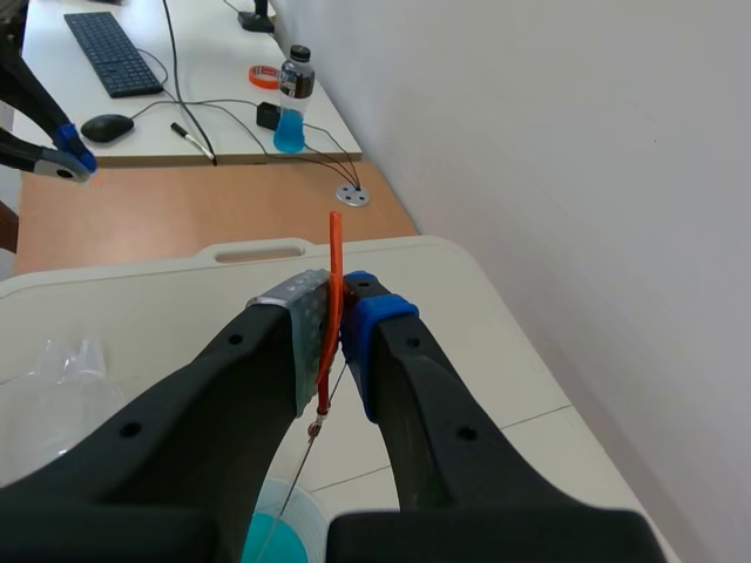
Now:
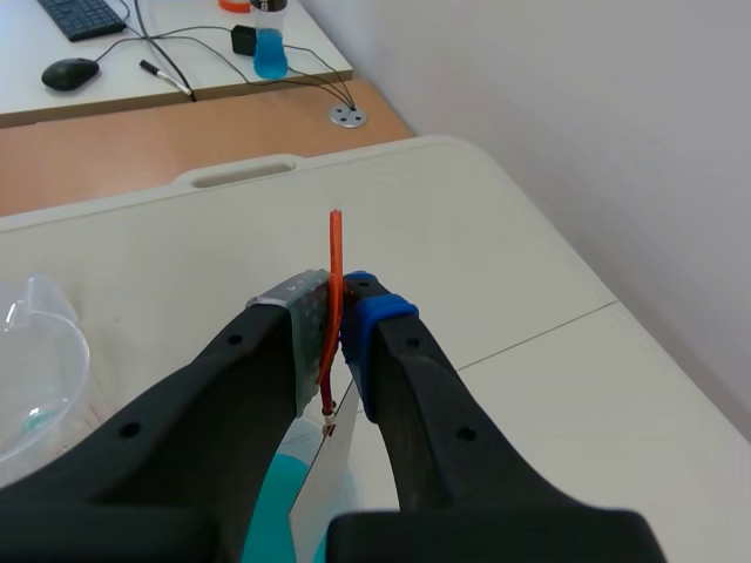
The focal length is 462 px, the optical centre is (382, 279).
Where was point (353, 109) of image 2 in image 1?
[358, 189]
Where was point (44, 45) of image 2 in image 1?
[86, 96]
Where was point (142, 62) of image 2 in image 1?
[173, 124]
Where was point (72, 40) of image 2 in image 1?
[112, 96]
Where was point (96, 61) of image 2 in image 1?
[132, 118]
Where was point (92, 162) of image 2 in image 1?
[114, 211]
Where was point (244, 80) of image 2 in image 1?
[263, 151]
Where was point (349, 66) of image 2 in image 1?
[359, 149]
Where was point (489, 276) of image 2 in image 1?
[464, 370]
